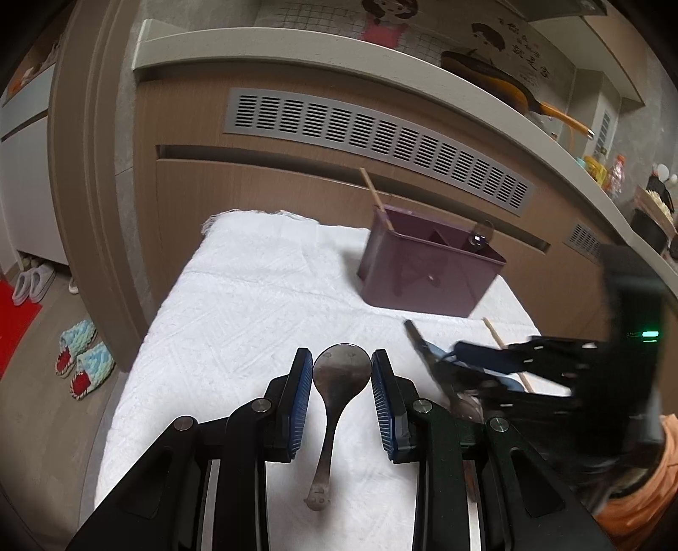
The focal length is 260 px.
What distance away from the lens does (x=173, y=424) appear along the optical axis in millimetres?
61

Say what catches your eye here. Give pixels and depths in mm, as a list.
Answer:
- box (427,271): 296 mm
- white cloth (253,304): 278 mm
- vent (372,132): 355 mm
- metal spoon (339,377): 111 mm

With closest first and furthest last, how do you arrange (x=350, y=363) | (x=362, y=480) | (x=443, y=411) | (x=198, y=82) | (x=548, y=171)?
(x=443, y=411) → (x=350, y=363) → (x=362, y=480) → (x=198, y=82) → (x=548, y=171)

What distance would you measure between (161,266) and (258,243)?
1.018 ft

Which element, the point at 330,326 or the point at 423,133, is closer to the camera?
the point at 330,326

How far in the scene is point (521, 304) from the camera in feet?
1.959

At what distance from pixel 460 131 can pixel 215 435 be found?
1.580ft

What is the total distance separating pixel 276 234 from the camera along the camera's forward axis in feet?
1.302

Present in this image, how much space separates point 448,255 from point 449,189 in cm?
20.4

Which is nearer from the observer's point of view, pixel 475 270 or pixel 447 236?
pixel 475 270

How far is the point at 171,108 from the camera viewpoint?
296 mm

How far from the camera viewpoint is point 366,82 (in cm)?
30.4

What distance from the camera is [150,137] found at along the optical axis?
321 millimetres

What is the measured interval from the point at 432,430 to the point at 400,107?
1.382 feet

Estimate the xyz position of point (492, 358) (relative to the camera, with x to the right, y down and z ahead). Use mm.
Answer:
(114, 54, 166)

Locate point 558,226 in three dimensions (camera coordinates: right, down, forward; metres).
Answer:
(0.526, -0.143, 0.450)

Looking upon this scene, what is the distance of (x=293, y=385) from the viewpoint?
9.0 cm

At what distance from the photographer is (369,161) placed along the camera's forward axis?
387mm
